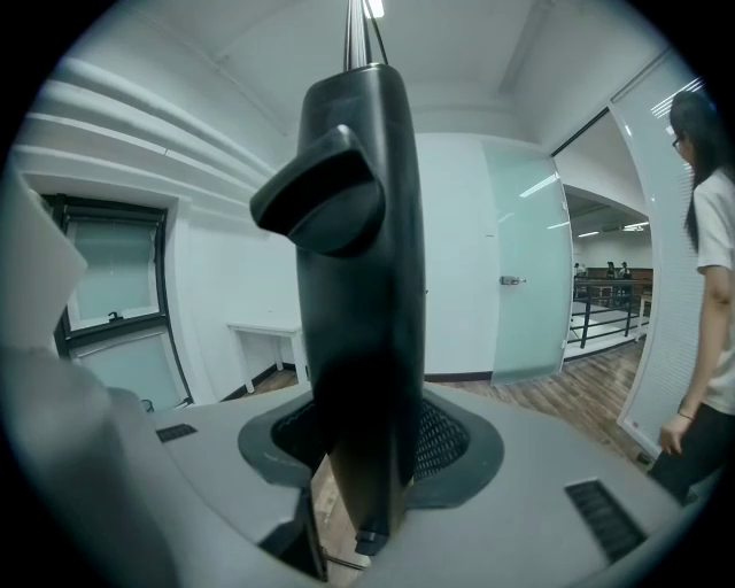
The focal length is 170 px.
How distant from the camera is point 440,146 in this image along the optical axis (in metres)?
1.266

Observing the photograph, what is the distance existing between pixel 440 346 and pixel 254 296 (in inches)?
76.39

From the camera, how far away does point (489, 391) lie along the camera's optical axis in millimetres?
1303

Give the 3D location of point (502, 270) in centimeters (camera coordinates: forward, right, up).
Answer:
(127.3, 114.4, 20.4)

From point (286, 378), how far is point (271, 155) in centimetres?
265.2

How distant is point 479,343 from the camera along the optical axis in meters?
1.402

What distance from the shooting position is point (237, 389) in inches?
53.12

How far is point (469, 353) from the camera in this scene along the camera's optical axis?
1435 millimetres

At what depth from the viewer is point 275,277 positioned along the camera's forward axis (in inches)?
70.52

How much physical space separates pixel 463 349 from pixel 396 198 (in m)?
1.720

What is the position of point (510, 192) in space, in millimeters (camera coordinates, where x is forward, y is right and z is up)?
(1163, 1262, 912)

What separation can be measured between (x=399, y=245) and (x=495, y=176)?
1.902 m

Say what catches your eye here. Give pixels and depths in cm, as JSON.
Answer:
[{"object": "dark knob", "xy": [327, 208], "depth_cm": 5.7}]

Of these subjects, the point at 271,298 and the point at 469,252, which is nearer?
the point at 469,252

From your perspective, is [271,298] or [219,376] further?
[271,298]

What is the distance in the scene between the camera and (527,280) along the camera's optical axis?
3.993ft

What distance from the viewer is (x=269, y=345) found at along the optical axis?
6.069ft
